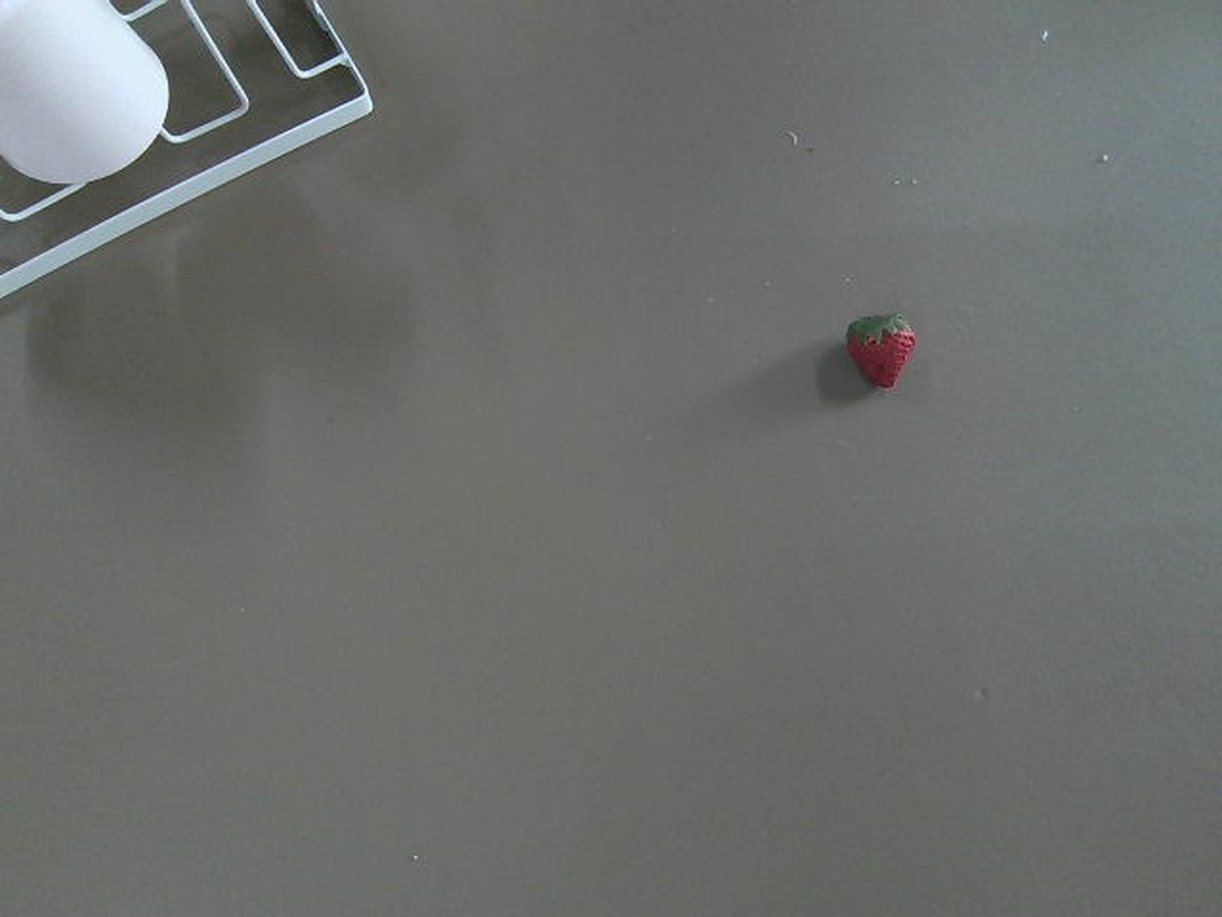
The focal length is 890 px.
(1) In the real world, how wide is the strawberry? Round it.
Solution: It's about 3 centimeters across.
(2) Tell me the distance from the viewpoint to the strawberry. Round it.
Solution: Around 43 centimeters.
